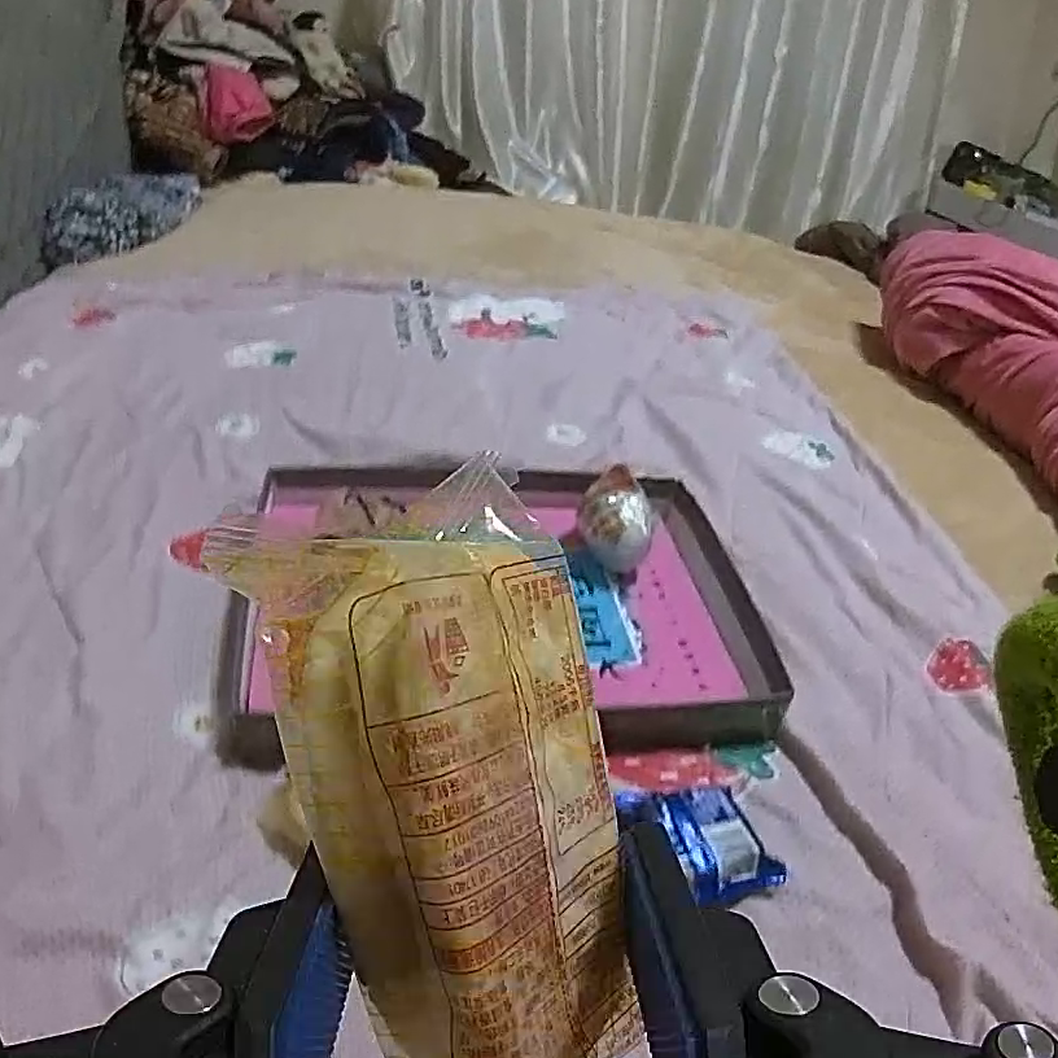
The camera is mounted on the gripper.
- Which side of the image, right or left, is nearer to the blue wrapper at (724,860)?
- right
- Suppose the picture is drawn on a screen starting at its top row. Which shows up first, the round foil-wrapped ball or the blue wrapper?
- the round foil-wrapped ball
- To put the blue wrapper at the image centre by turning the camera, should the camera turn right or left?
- right
